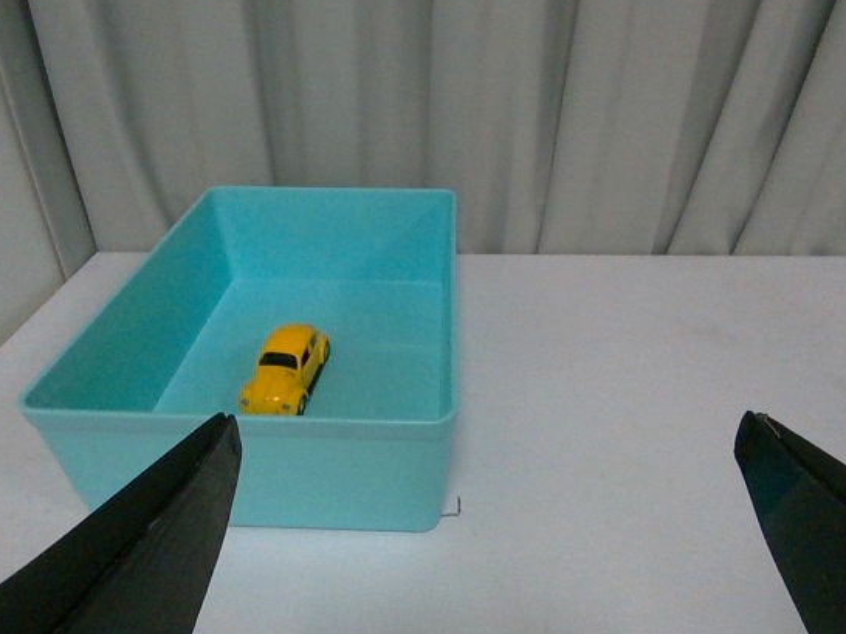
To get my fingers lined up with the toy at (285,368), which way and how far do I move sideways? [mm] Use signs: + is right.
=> -108
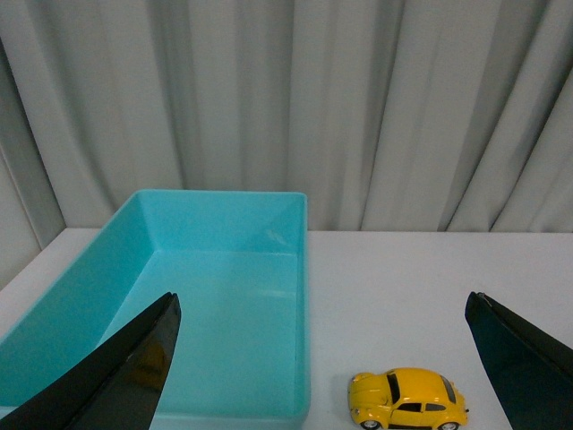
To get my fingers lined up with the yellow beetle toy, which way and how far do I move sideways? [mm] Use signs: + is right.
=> 96
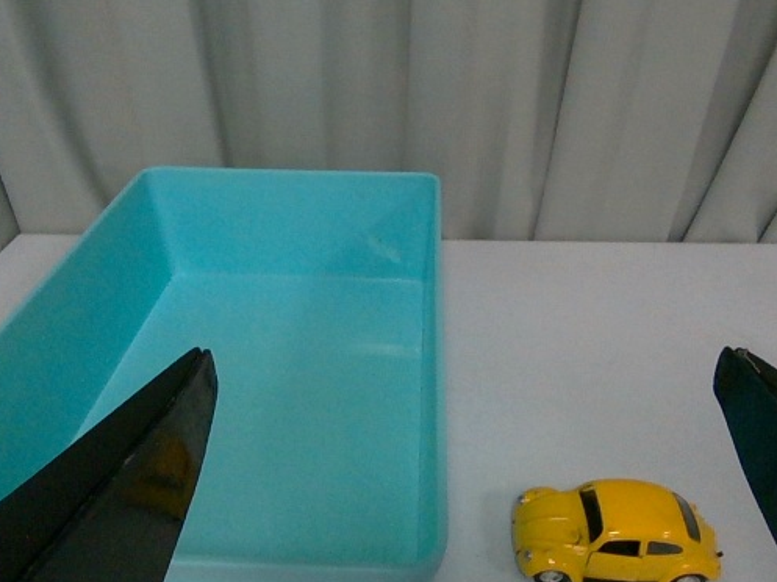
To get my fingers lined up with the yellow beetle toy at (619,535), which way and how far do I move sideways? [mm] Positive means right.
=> 99
